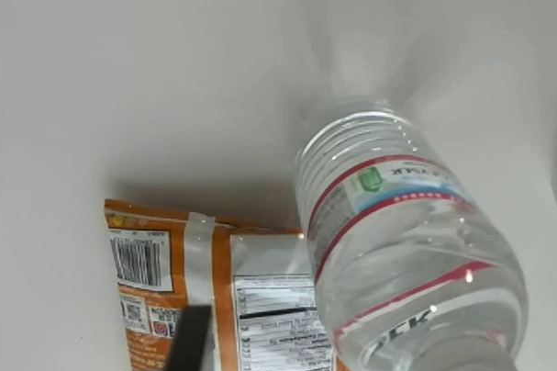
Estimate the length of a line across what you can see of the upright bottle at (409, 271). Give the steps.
True span ~ 6.1 cm
Opposite edges: (320, 317), (494, 228)
Span in the image = sqrt((494 - 320)**2 + (317 - 228)**2) = 195 px
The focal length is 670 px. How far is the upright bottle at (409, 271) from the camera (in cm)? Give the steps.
Distance = focal length * true span / span in the image = 670 * 6.1 / 195 = 21.0 cm
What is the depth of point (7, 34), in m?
0.310
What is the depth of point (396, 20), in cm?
31.5
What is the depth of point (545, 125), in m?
0.342
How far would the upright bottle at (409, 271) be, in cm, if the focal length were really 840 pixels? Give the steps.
Distance = focal length * true span / span in the image = 840 * 6.1 / 195 = 26.3 cm
